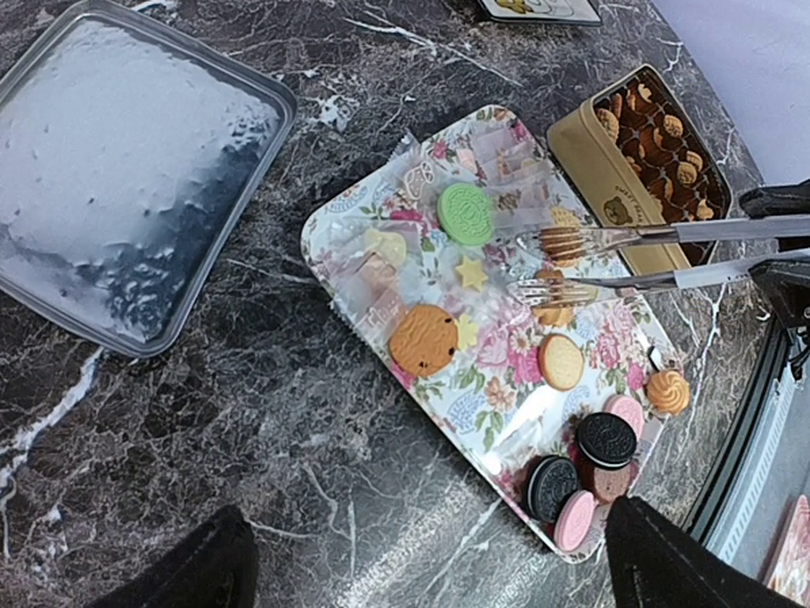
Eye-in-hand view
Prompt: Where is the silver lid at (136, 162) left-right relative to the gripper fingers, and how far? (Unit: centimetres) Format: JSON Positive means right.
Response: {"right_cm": -16.5}

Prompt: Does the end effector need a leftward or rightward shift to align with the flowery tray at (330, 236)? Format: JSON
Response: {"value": "left"}

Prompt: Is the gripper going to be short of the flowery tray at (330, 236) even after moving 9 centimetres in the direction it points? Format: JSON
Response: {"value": true}

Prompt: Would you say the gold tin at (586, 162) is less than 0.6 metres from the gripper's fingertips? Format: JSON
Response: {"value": true}

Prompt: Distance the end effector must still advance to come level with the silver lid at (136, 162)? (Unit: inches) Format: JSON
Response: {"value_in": 6.6}

